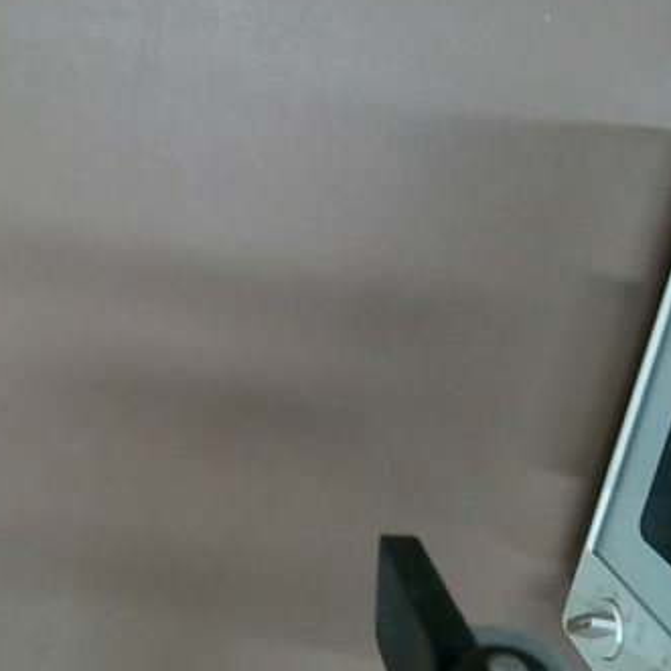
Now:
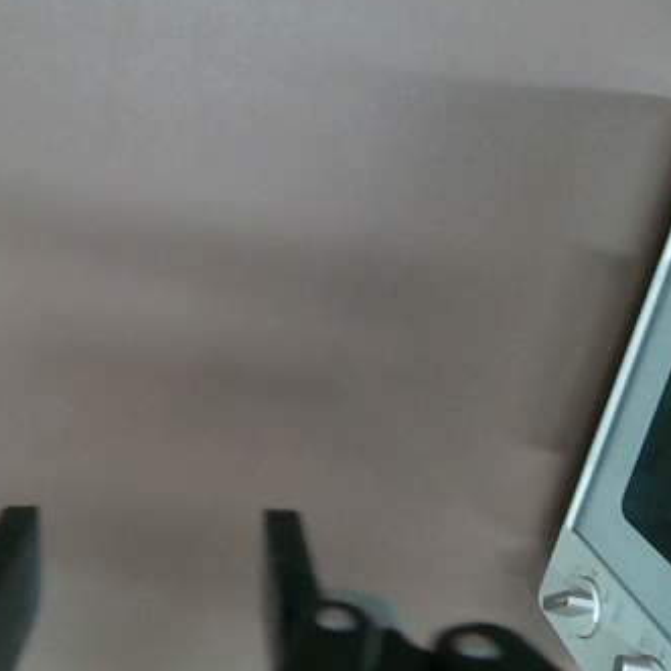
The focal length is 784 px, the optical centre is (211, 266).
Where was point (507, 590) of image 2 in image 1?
[532, 614]
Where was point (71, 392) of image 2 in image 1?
[100, 425]
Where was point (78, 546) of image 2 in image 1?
[108, 576]
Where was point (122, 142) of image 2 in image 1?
[145, 185]
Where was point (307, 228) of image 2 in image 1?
[323, 262]
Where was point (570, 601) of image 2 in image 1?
[593, 622]
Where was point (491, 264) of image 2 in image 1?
[503, 293]
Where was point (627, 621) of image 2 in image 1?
[649, 641]
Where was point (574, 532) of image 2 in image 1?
[595, 554]
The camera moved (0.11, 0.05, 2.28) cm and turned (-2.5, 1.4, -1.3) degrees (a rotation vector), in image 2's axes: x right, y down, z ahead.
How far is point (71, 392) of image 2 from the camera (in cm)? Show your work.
In image 1: (100, 425)
Lens distortion: small
Corrected for the turn = (100, 425) rotated by (2.5, -1.4, 1.3) degrees = (78, 387)
Disparity in x = 78 − 71 = 7 px, too small to triangulate
Depth ≈ 54.1 cm
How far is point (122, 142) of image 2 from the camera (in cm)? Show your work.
In image 1: (145, 185)
Lens distortion: small
Corrected for the turn = (145, 185) rotated by (2.5, -1.4, 1.3) degrees = (128, 148)
Disparity in x = 128 − 122 = 6 px, too small to triangulate
Depth ≈ 50.8 cm
